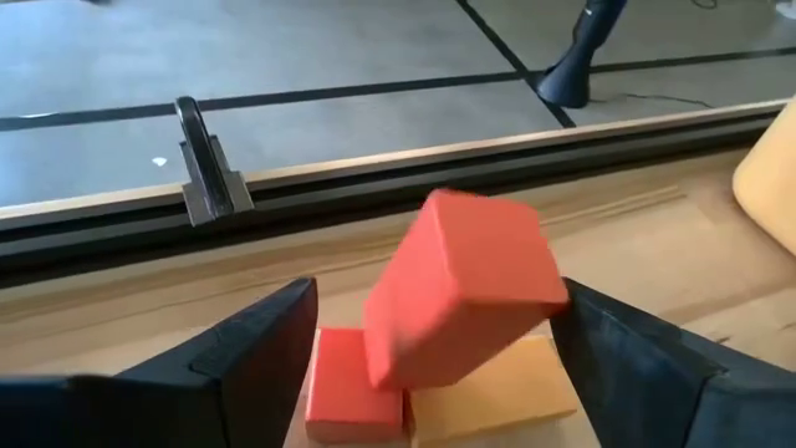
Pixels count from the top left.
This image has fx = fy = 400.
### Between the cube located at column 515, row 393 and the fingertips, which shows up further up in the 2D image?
the fingertips

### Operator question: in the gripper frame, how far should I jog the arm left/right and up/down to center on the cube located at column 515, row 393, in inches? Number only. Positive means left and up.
(-1.3, -2.1)

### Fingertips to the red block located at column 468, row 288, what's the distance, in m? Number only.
0.030

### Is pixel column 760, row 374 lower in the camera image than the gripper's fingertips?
yes

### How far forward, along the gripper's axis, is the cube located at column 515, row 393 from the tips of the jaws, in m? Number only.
0.022

